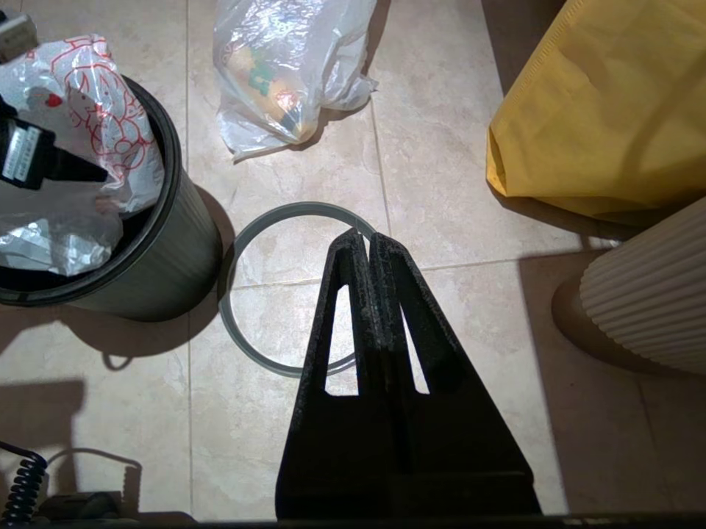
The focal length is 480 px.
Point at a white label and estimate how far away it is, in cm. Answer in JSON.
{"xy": [25, 137], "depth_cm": 32.6}
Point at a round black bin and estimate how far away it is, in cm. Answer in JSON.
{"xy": [156, 278], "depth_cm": 52.6}
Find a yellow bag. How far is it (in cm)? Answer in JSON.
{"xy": [652, 103], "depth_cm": 47.4}
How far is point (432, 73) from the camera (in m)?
0.776
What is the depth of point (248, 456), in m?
0.635
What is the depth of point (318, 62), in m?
0.690
